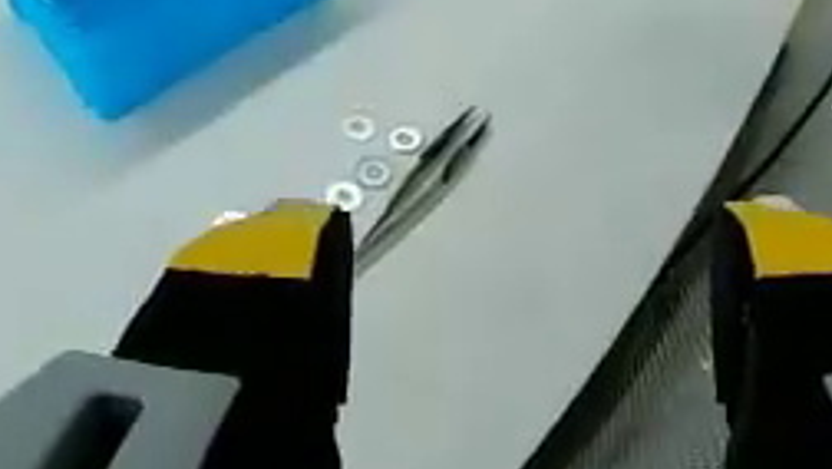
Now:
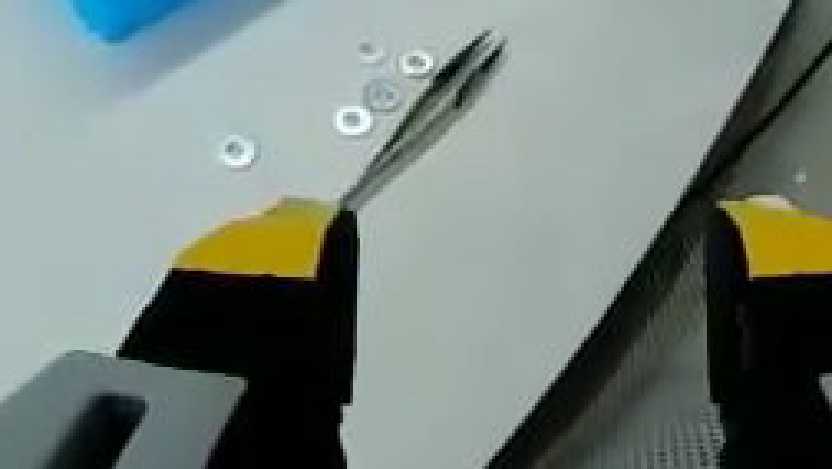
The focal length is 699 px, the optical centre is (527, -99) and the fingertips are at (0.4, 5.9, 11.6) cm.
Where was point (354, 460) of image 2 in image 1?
[349, 460]
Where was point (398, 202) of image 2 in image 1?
[390, 273]
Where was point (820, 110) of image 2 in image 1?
[807, 163]
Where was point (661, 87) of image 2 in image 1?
[645, 152]
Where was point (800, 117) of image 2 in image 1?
[786, 172]
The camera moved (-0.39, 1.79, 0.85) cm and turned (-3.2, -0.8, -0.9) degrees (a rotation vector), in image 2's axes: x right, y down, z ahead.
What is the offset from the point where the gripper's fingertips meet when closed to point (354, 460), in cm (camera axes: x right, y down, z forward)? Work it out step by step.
Match in image 1: (349, 460)
Lens distortion: too large to triangulate
Depth by eye ≈ 15.2 cm
Right of the camera ≈ -5.1 cm
Down from the camera ≈ 16.5 cm
From the fingertips = (right, down, depth) − fingertips = (-5.1, 16.5, 15.2) − (0.4, 5.9, 11.6) = (-5.5, 10.6, 3.6) cm
Between the fingers? no
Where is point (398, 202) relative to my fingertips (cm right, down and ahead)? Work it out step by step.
Match in image 1: (390, 273)
Lens distortion: too large to triangulate
Depth by eye ≈ 23.7 cm
Right of the camera ≈ -4.8 cm
Down from the camera ≈ 11.1 cm
From the fingertips = (right, down, depth) − fingertips = (-4.8, 11.1, 23.7) − (0.4, 5.9, 11.6) = (-5.2, 5.2, 12.1) cm
Between the fingers? no
